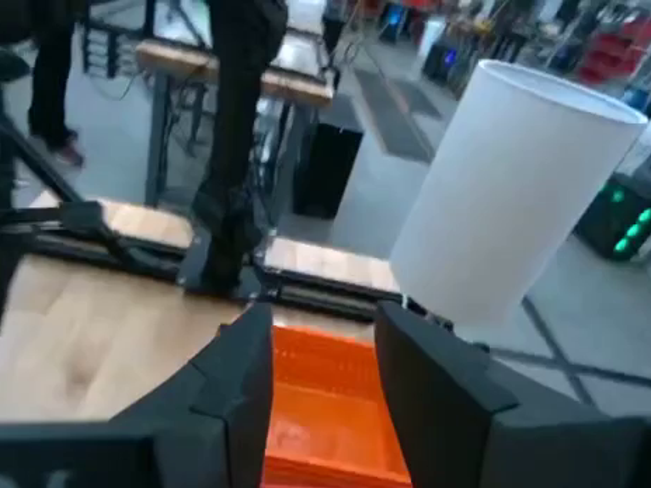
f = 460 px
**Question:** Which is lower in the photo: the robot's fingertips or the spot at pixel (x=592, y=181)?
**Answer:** The robot's fingertips

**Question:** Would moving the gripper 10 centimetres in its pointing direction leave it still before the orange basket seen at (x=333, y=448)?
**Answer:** Yes

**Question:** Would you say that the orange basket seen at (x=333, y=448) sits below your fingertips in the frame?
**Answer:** Yes

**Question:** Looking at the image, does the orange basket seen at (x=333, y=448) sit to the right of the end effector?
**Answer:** Yes

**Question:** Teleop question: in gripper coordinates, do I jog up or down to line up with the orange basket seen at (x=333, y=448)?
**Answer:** Down

